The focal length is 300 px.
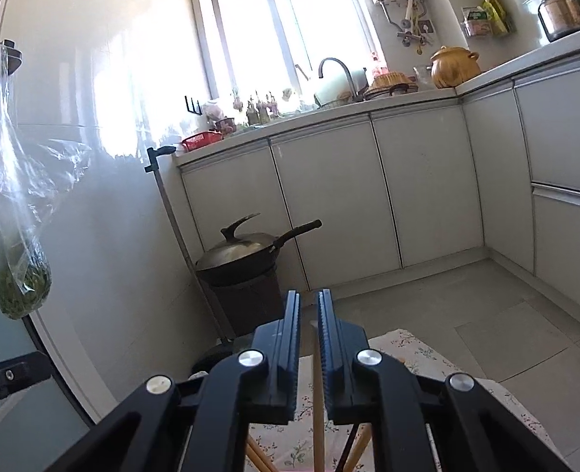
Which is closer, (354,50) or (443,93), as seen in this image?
(443,93)

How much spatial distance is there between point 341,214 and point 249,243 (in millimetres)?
392

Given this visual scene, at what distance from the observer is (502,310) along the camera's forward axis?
790 millimetres

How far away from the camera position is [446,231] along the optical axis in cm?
112.2

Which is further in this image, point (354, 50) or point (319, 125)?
point (354, 50)

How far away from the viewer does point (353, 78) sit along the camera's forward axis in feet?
4.55

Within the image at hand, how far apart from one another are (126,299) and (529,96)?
1242 millimetres

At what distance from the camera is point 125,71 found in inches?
32.98

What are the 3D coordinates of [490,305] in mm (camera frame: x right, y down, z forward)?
(695, 248, 846)

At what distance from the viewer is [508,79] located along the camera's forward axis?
2.019 ft

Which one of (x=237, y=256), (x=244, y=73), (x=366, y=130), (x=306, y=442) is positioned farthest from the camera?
(x=244, y=73)

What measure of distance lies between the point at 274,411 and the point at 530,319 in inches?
39.40

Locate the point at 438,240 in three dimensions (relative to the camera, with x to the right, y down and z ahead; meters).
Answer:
(0.619, 0.021, 1.137)

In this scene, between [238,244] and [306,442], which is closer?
[306,442]

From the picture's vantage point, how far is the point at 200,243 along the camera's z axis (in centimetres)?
123.1

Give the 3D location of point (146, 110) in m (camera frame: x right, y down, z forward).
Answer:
(-0.562, -0.476, 0.981)

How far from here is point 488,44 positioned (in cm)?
103.9

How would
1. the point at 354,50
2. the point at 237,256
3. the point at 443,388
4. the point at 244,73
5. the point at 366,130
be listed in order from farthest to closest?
1. the point at 244,73
2. the point at 354,50
3. the point at 366,130
4. the point at 237,256
5. the point at 443,388

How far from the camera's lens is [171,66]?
1.22 meters

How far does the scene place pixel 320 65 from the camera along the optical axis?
1283 mm

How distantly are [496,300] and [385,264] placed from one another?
48.6 centimetres

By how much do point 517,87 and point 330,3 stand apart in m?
1.44

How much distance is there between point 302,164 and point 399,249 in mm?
523
